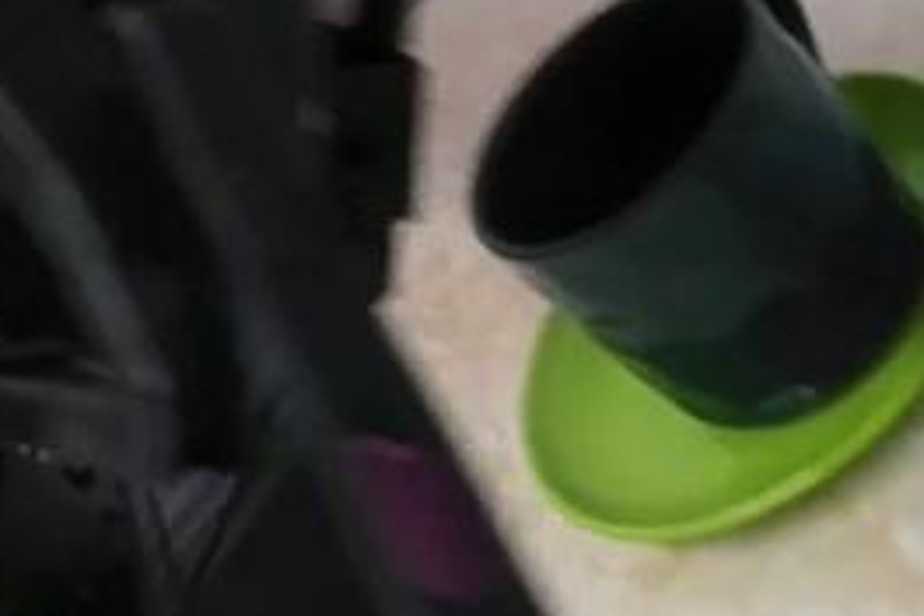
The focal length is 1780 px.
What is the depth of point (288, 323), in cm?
15.5
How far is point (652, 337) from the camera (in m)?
0.421
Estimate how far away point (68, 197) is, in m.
0.206
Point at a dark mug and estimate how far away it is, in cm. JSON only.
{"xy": [701, 204], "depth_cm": 38.9}
